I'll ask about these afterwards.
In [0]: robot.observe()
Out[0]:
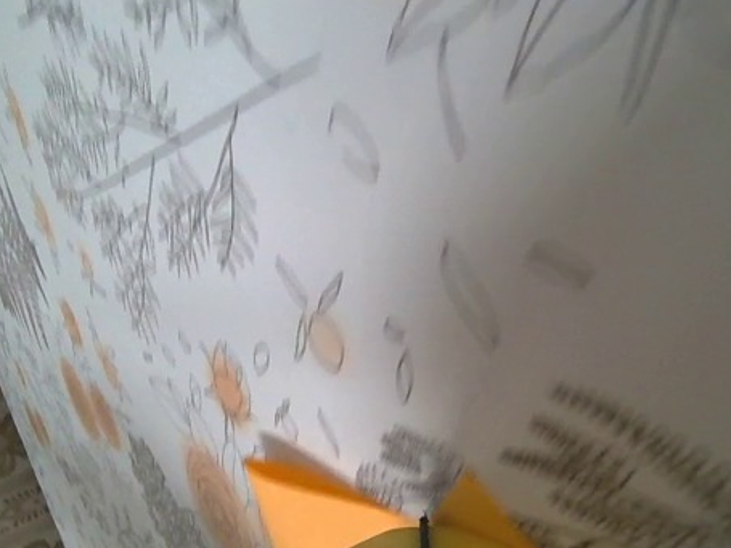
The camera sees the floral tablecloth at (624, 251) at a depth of 2 in.
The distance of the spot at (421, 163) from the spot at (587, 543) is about 2 in.
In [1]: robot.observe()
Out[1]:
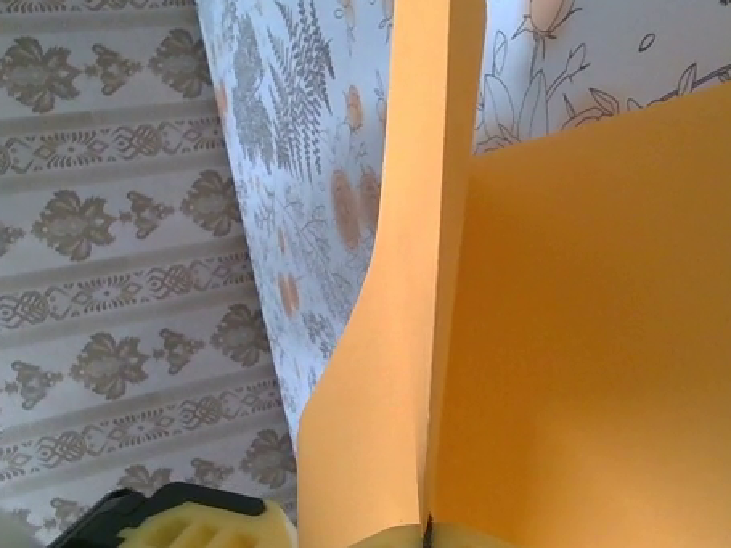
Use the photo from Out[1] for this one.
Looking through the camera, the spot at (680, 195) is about 4 in away.
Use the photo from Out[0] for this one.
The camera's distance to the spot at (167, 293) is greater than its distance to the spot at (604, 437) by 4 in.
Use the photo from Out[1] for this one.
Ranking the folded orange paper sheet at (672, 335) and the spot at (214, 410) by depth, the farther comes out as the spot at (214, 410).
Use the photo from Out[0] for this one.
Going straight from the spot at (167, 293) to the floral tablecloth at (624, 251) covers 5 in.
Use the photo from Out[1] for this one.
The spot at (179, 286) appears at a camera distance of 26 in.
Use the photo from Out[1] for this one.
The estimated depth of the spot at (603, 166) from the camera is 4 in.
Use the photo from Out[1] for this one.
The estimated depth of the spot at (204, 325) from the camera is 27 in.
